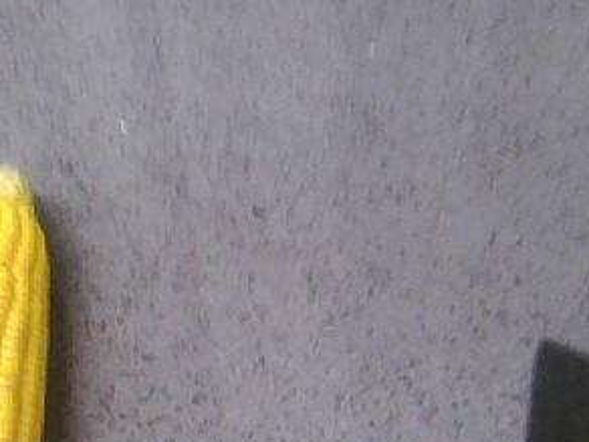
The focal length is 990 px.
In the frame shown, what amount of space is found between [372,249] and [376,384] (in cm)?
5.9

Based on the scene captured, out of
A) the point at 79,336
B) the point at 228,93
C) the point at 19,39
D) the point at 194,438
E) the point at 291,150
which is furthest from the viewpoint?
the point at 19,39

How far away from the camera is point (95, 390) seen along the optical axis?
0.339 m

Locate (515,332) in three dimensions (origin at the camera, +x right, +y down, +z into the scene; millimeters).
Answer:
(75, 38, 352)

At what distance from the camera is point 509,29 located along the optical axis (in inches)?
18.37

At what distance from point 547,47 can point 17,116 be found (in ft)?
0.788

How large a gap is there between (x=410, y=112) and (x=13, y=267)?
0.188 meters

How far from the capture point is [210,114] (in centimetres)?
43.4

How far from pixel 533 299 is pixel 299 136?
0.393 feet

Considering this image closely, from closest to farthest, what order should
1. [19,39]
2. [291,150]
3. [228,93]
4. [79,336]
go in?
[79,336], [291,150], [228,93], [19,39]

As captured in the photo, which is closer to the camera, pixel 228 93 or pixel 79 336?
pixel 79 336

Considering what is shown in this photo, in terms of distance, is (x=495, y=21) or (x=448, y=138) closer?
(x=448, y=138)

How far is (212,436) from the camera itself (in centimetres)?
32.6

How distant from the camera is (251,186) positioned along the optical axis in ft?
1.320

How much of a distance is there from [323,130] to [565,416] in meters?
0.321

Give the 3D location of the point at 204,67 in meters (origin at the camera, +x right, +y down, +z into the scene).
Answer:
(-0.042, -0.071, 0.456)

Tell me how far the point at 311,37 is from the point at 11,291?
0.696 ft

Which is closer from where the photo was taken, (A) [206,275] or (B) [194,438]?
(B) [194,438]

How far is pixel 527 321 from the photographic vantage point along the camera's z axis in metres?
0.354

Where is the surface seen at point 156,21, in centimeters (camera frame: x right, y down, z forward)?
(-6.8, -9.8, 48.3)

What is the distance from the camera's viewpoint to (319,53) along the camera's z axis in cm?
46.0

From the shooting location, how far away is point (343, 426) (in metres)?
0.328

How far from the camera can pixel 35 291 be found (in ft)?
1.075
